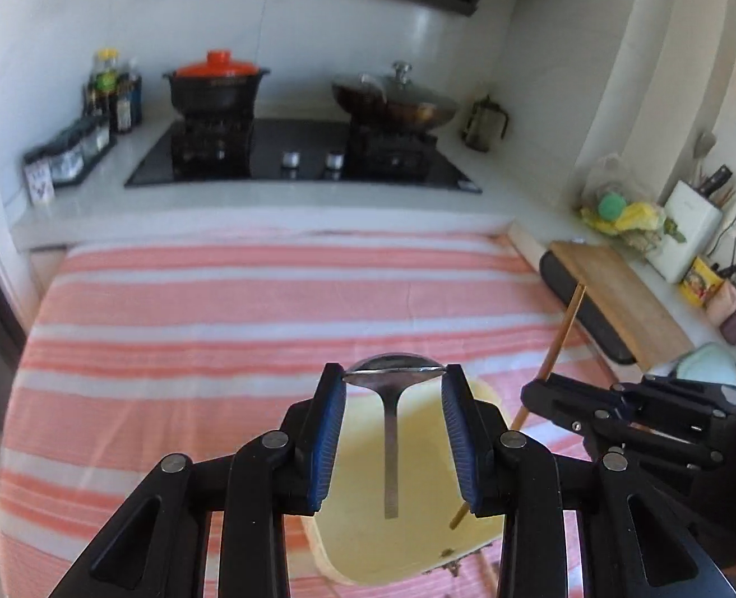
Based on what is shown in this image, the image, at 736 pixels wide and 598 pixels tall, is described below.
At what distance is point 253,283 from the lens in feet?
1.533

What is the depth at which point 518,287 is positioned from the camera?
0.585m

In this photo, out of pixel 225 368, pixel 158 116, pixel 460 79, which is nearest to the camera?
pixel 225 368

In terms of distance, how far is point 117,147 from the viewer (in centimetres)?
62.3

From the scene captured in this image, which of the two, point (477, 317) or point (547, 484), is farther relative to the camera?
point (477, 317)

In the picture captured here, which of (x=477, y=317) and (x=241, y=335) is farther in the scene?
(x=477, y=317)

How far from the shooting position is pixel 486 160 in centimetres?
96.8

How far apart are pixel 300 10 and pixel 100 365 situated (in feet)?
3.198

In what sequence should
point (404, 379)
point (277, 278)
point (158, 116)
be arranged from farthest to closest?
1. point (158, 116)
2. point (277, 278)
3. point (404, 379)

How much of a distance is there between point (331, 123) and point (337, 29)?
0.299 metres

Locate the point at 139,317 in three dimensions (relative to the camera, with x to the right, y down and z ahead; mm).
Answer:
(-299, 27, 380)

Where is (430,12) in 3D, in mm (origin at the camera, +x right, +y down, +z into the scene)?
(176, -878, 781)

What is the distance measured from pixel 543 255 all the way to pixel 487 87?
76.5 cm

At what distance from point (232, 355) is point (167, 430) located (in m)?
0.120

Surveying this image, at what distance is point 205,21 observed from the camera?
65.0cm

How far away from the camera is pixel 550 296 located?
58.4cm

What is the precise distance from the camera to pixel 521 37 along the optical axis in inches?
31.11

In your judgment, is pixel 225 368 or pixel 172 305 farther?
pixel 172 305

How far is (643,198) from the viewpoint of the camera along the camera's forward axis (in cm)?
61.8

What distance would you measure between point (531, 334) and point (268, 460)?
0.504 metres

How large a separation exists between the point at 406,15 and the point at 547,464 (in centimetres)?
114.1

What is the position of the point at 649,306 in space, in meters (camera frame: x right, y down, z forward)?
(0.535, 0.020, 0.500)

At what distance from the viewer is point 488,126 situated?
976 millimetres
